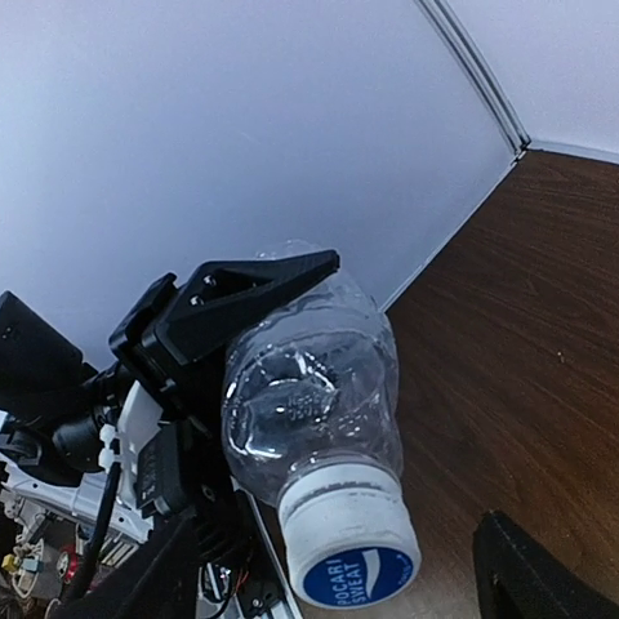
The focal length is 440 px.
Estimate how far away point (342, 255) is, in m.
0.662
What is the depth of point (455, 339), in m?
0.530
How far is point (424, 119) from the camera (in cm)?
63.0
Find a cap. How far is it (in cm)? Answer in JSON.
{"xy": [353, 555], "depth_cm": 8.1}
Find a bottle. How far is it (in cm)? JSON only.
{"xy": [311, 431], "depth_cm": 12.2}
